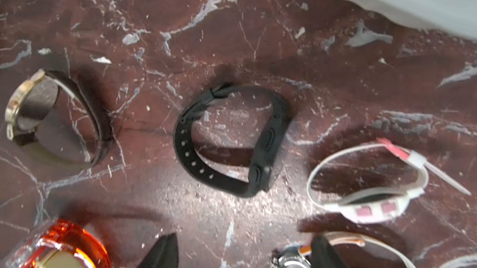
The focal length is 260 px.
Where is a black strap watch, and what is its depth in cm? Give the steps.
Pixel: (32, 100)
Edges: (33, 157), (86, 90)
Size in pixels = √((86 - 33)² + (157 - 90)²) = 85 px
Physical size ≈ 5.6 cm
Distance from the camera = focal length · physical size / size in pixels = 260 · 5.6 / 85 = 17.1 cm
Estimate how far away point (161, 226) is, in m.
0.202
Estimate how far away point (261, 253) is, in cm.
19.0
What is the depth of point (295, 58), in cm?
16.9
